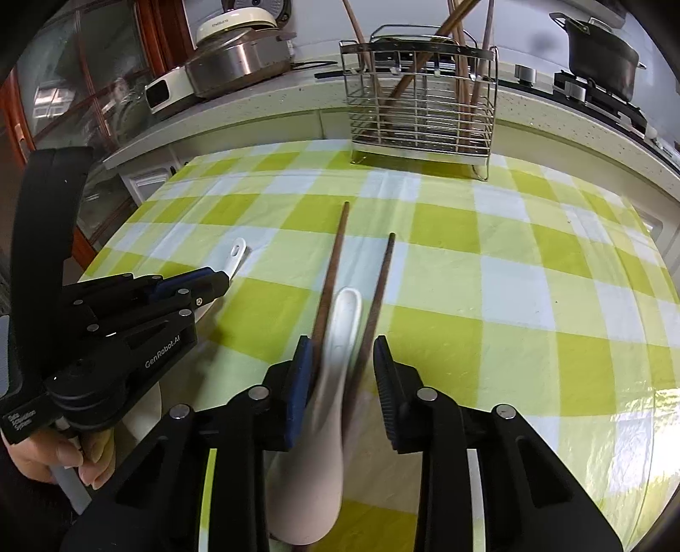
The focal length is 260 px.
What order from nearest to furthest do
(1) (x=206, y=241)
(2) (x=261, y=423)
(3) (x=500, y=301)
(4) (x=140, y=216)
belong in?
1. (2) (x=261, y=423)
2. (3) (x=500, y=301)
3. (1) (x=206, y=241)
4. (4) (x=140, y=216)

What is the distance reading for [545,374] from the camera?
0.371 ft

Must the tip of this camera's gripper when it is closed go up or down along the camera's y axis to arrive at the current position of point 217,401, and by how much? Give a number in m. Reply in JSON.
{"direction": "down", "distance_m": 0.036}

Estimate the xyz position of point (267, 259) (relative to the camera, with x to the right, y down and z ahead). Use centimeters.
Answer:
(-5.9, -1.7, 20.5)

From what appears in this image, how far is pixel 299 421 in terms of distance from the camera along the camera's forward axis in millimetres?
73

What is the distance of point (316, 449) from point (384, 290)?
4.16 inches

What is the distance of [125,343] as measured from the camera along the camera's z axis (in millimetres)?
80

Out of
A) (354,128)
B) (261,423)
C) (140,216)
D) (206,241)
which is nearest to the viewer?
(261,423)

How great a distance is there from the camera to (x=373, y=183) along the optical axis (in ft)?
0.851

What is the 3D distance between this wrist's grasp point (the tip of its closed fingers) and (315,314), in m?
0.043

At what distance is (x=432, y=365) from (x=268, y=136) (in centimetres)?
42.8

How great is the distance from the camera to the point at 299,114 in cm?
34.6

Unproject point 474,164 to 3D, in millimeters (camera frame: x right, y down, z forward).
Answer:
(145, -127, 242)

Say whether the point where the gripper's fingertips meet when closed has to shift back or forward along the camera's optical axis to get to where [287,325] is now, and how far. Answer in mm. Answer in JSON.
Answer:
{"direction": "forward", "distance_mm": 33}

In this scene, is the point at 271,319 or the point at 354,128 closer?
the point at 271,319

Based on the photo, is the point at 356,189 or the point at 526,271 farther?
the point at 356,189

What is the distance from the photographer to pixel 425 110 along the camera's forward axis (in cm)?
20.5

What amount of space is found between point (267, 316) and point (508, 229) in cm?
20.8

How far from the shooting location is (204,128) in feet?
1.232

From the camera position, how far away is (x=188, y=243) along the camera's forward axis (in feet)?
0.793

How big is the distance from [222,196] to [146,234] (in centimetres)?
12.2

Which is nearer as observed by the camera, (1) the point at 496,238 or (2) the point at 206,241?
(1) the point at 496,238

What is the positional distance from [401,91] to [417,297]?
20.9 centimetres

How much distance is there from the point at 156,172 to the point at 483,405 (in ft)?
2.671

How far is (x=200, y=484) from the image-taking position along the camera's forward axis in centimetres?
4.8

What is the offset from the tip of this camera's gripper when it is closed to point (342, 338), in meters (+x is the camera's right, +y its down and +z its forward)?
(0.000, -0.003, 0.019)

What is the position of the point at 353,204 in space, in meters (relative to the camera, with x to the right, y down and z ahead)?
(0.011, -0.070, 0.237)
